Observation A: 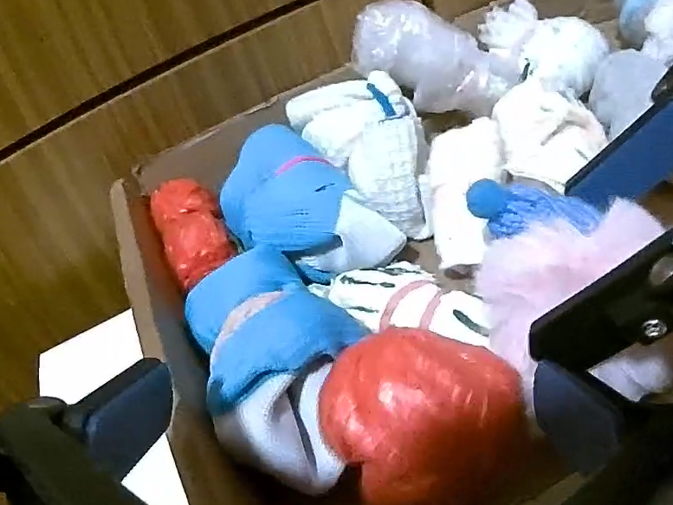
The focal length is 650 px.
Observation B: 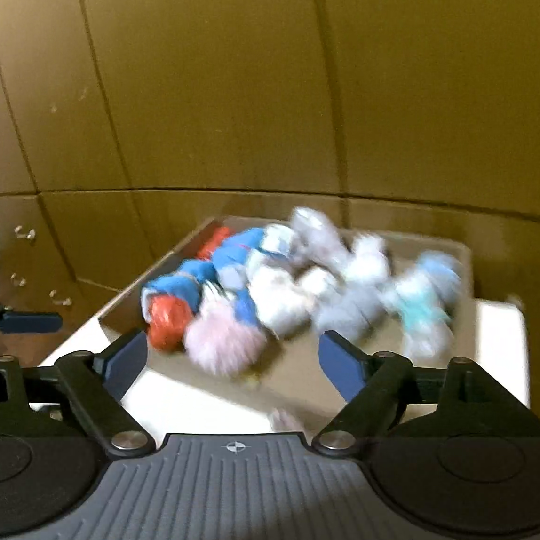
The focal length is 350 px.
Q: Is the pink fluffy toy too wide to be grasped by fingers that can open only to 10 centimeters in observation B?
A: No.
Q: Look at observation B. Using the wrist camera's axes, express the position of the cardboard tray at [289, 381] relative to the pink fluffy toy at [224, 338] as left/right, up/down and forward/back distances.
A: Right 5.3 centimeters; down 3.5 centimeters; back 0.8 centimeters.
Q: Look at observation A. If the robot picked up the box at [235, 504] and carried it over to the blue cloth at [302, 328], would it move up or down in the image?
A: Up.
